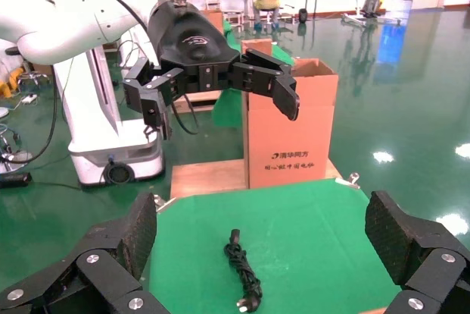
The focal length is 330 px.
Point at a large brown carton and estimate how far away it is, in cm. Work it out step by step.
Position in the image: (285, 143)
Opposite edges: (245, 124), (332, 122)
Size in the image = sqrt((332 - 245)^2 + (124 - 122)^2) = 87 px
Actual size: about 39.7 cm
Depth = focal length * actual size / size in the image = 330 * 39.7 / 87 = 150.6 cm
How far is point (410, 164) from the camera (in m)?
2.08
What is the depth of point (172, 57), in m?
0.41
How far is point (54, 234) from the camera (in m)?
1.88
